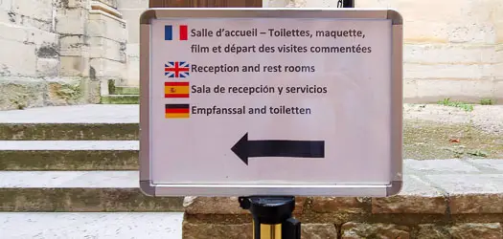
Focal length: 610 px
Q1. Quick one: depth of the metal sign frame at (270, 187)? I need it in cm. Digits only.
A1. 103.7

Q2. Estimate the white sign board at (270, 102)'s real width, not how big it looks in the image. I need it in cm. Digits only.
A2. 44.4

Q3. How far would I have to move to get from the metal sign frame at (270, 187) to the black arrow at (277, 148) in a straight line? I need it in cm. Digits only.
A3. 6.8

Q4. From where this photo was taken, how far away is the white sign board at (270, 102)? I need it in cm. Digits only.
A4. 104.0

Q5. i need the depth for the black arrow at (277, 148)
I need it in cm. Digits only.
A5. 104.1

Q6. Longest side of the metal sign frame at (270, 187) — how long? I need it in cm. Digits only.
A6. 44.7

